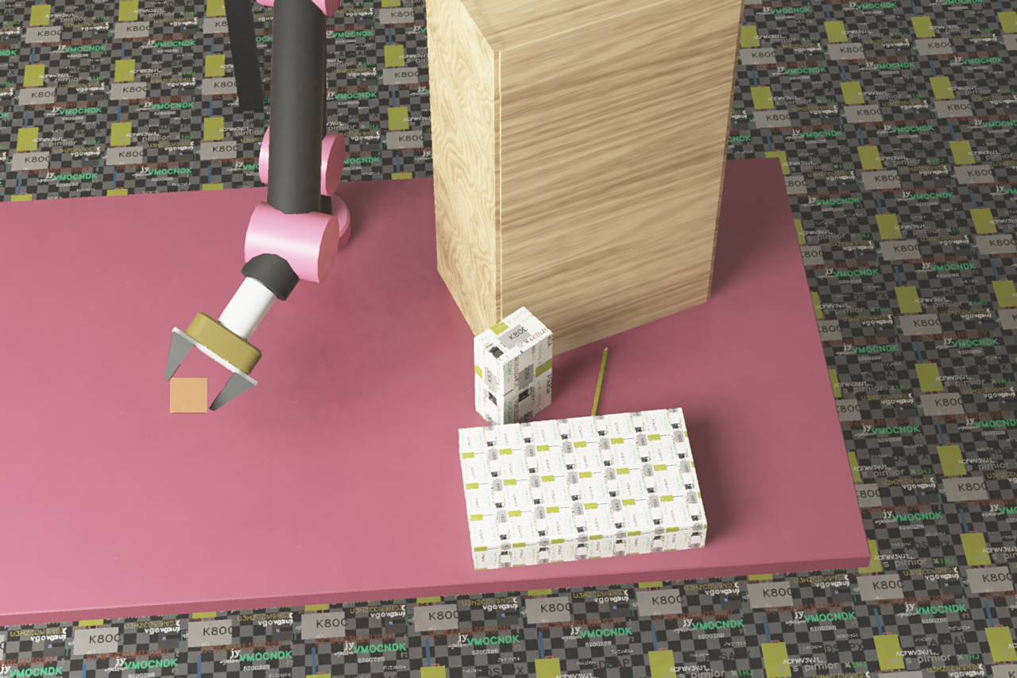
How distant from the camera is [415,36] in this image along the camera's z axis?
14.925ft

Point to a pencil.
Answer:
(600, 382)

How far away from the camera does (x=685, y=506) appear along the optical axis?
262.9 cm

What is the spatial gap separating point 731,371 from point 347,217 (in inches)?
24.25

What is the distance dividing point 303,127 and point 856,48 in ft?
7.196

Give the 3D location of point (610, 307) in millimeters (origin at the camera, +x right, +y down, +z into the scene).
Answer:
(144, -44, 2834)

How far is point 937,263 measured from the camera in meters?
4.114

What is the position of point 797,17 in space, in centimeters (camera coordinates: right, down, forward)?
(66.1, -73.5, 458.8)

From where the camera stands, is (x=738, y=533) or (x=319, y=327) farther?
(x=319, y=327)

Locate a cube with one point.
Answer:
[188,395]

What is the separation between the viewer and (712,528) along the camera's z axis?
2.674 meters

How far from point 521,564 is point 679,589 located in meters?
1.037

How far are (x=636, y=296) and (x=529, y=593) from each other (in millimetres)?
941

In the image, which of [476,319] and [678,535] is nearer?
[678,535]

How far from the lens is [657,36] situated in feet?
8.075

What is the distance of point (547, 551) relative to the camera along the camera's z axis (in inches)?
103.02

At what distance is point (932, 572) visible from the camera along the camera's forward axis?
3.639 meters

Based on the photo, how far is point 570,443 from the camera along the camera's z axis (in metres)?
2.694
